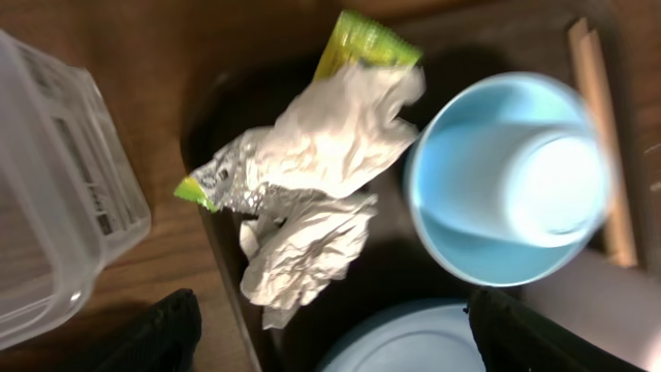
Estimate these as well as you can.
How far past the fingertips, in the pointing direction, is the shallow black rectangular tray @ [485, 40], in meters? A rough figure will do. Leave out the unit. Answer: 0.18
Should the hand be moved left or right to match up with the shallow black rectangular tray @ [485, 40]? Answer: right
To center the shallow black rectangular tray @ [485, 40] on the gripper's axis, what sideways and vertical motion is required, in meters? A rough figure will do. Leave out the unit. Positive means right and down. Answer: 0.10, -0.06
